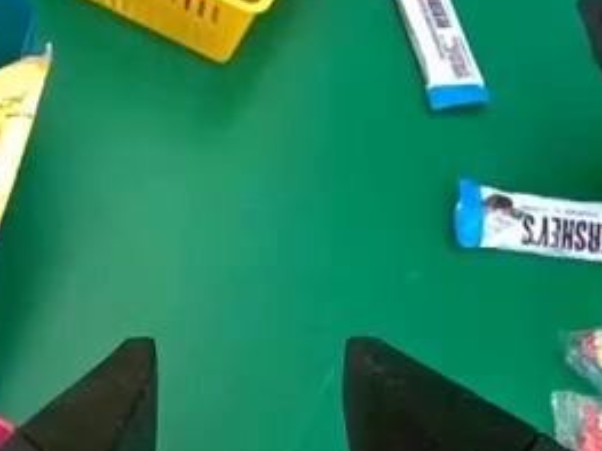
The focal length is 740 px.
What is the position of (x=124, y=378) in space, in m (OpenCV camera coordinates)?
(-0.021, 0.018, 0.086)

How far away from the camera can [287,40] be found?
39.1 centimetres

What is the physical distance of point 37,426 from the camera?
0.072 metres

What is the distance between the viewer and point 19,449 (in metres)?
0.066

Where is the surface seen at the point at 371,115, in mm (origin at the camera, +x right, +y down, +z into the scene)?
(33, -54, 384)

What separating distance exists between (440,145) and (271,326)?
0.134 metres

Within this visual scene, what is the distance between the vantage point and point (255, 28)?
38.8 centimetres

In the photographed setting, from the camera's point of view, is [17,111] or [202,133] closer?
[17,111]

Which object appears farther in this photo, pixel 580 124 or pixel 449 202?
pixel 580 124

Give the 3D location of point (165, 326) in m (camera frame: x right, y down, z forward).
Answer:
(-0.056, 0.042, 0.303)

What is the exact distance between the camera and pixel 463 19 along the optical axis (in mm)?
432

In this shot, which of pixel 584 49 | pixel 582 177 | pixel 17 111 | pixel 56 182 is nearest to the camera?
pixel 17 111

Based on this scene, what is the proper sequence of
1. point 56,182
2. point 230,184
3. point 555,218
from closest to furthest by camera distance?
point 56,182
point 230,184
point 555,218

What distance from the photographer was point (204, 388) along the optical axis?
296 mm

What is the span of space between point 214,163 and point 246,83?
51 millimetres

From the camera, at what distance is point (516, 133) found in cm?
40.4

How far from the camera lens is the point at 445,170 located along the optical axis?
38.1 cm

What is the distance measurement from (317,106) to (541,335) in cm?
14.7

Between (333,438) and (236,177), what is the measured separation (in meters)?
0.123

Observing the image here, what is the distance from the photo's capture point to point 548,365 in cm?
34.8

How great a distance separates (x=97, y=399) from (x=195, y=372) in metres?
0.223

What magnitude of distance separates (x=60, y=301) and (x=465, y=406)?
240 mm
